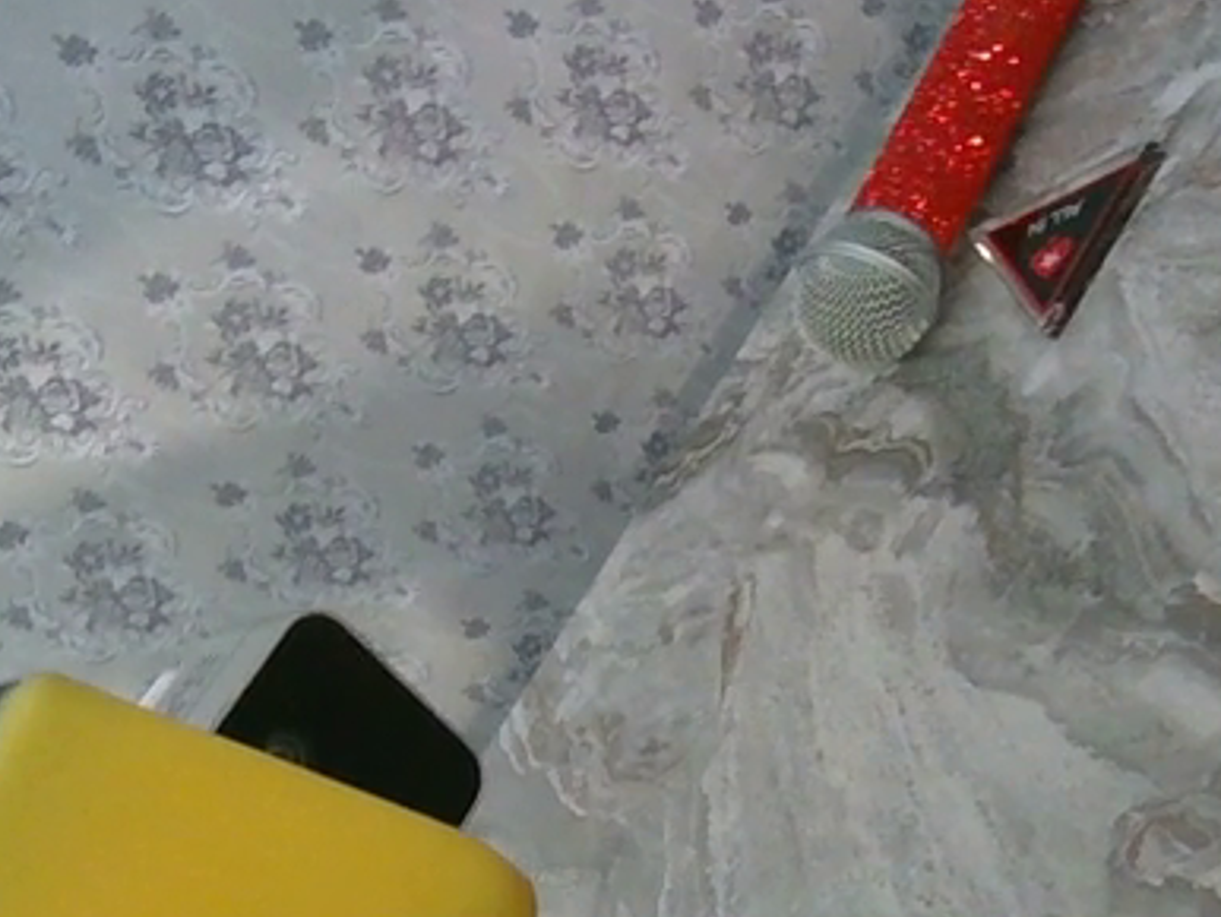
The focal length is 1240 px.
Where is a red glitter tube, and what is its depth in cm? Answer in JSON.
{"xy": [960, 121], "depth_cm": 43.3}
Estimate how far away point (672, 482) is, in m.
0.54
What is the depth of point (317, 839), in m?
0.08
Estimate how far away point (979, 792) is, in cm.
33.5
